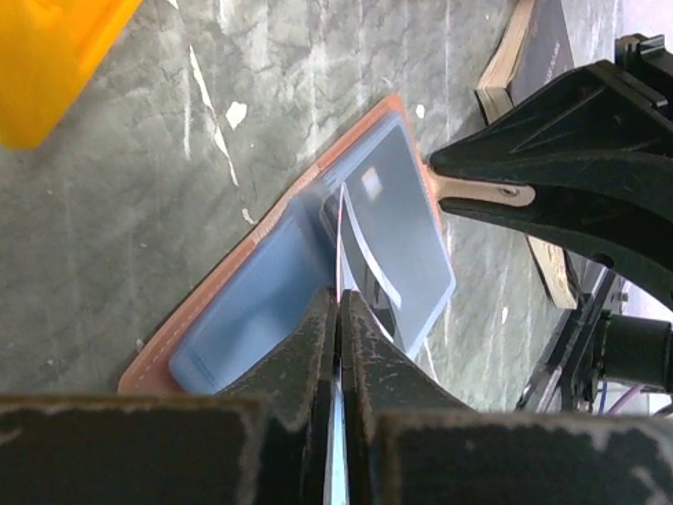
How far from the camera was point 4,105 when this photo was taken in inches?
3.14

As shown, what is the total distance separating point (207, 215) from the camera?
0.16 metres

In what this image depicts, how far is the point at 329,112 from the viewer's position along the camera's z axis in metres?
0.20

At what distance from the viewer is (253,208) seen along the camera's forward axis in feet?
0.56

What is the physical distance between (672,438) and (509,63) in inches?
11.49

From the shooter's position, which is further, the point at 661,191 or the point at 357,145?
the point at 357,145

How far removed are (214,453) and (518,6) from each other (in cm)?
35.9

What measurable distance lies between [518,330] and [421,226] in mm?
171

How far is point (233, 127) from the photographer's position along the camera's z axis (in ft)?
0.53

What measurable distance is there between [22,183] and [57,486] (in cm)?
10.1

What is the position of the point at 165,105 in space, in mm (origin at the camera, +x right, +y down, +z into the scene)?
(-46, -40, 144)

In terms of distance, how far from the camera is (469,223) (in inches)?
11.69

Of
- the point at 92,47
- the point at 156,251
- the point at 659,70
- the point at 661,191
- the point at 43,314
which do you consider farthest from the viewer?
the point at 659,70

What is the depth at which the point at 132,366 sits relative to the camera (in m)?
0.14

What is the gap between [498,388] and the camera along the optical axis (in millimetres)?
347

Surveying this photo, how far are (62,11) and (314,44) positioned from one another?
119 millimetres

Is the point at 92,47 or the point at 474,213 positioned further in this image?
the point at 474,213

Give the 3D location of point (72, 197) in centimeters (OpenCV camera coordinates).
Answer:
(-6.2, -1.3, 12.7)

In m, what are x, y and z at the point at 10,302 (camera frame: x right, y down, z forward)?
(-0.071, 0.011, 0.118)

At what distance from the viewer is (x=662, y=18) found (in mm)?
599

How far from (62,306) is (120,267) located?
17 millimetres

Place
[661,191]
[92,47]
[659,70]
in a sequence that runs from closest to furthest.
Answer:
[92,47], [661,191], [659,70]

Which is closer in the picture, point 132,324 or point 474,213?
point 132,324
